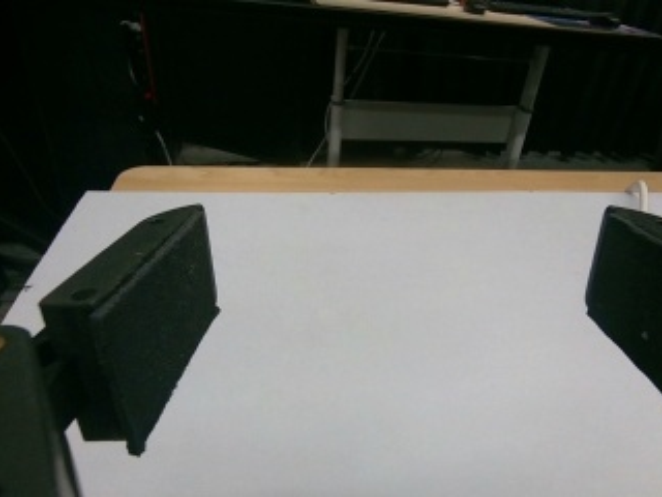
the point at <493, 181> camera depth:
50.4 cm
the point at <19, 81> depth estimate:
111.5 cm
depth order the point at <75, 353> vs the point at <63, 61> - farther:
the point at <63, 61>
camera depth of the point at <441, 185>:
48.6 cm
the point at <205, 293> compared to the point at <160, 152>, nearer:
the point at <205, 293>
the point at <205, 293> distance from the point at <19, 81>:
129.7 cm
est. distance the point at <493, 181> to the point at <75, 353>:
49.8 cm
